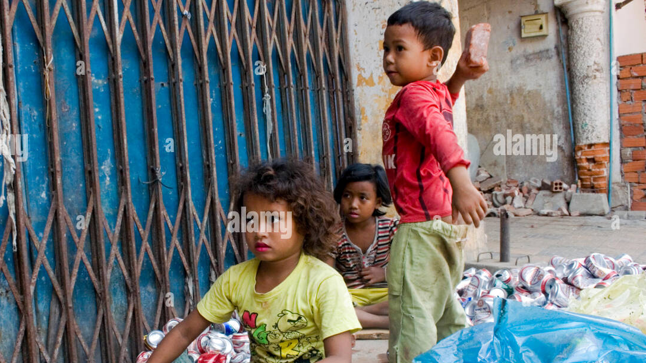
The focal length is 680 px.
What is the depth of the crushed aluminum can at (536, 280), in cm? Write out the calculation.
Opposite edges: (519, 276), (554, 276)
Actual size ≈ 23.0 cm
Apparent size = 554 − 519 = 35 px
Depth = focal length × actual size ÷ apparent size = 680 × 23.0 ÷ 35 = 446.9 cm
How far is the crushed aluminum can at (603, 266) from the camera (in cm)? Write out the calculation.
Opposite edges: (585, 266), (616, 266)
Actual size ≈ 20.2 cm
Apparent size = 616 − 585 = 31 px
Depth = focal length × actual size ÷ apparent size = 680 × 20.2 ÷ 31 = 443.1 cm
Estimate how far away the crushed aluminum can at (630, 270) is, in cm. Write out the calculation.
Opposite edges: (618, 271), (642, 269)
Actual size ≈ 16.3 cm
Apparent size = √((642 − 618)² + (271 − 269)²) = 24 px
Depth = focal length × actual size ÷ apparent size = 680 × 16.3 ÷ 24 = 461.8 cm
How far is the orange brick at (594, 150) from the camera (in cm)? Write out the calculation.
Opposite edges: (583, 150), (609, 149)
Actual size ≈ 33.3 cm
Apparent size = √((609 − 583)² + (150 − 149)²) = 26 px
Depth = focal length × actual size ÷ apparent size = 680 × 33.3 ÷ 26 = 870.9 cm
